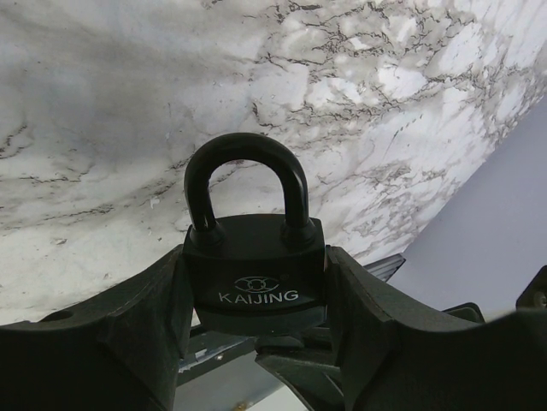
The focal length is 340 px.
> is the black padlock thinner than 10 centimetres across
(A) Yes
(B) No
A
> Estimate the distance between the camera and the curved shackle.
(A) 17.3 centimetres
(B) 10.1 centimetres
B
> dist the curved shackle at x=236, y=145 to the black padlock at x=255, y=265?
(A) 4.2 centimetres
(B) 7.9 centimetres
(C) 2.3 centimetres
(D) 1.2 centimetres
A
